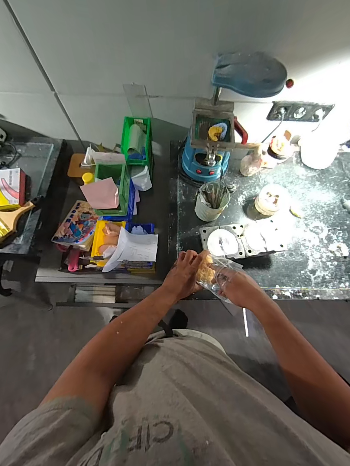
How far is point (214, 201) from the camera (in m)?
0.58
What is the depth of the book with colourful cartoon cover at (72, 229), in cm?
77.4
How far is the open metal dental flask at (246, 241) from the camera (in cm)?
61.9
